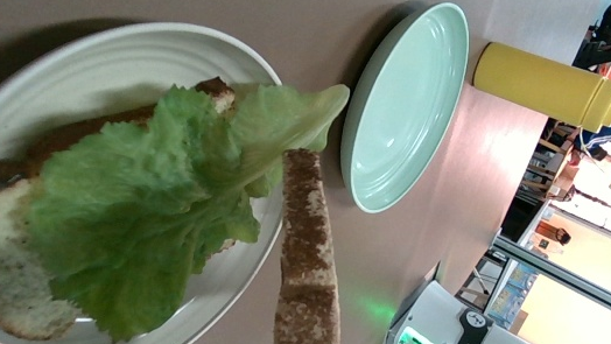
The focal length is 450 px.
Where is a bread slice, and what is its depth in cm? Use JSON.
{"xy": [7, 280], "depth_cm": 18.1}
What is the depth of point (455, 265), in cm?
109.7
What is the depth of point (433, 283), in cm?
89.4
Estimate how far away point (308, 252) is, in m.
0.143
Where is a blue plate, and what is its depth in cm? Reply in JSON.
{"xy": [406, 93], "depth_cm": 43.3}
